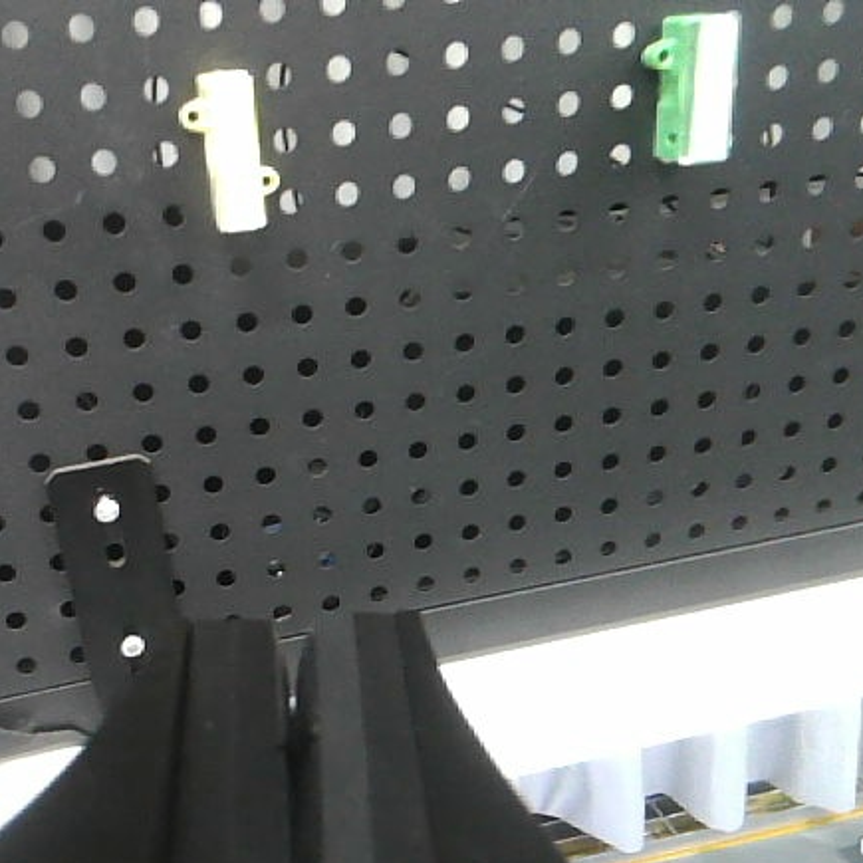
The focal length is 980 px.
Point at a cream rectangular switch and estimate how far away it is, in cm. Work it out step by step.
Pixel: (231, 149)
Edges: (209, 72), (250, 230)
Apparent size = sqrt((250 - 209)^2 + (230 - 72)^2) = 163 px
True size ≈ 3.9 cm
Depth = focal length * true size / apparent size = 980 * 3.9 / 163 = 23.4 cm
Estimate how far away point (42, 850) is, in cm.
7.1
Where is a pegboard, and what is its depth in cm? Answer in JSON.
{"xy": [512, 397], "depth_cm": 29.4}
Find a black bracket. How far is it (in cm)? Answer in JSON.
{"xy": [118, 566], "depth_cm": 28.3}
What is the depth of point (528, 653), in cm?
32.6
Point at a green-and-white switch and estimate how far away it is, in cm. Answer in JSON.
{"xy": [691, 90], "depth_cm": 25.6}
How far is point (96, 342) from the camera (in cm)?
26.3
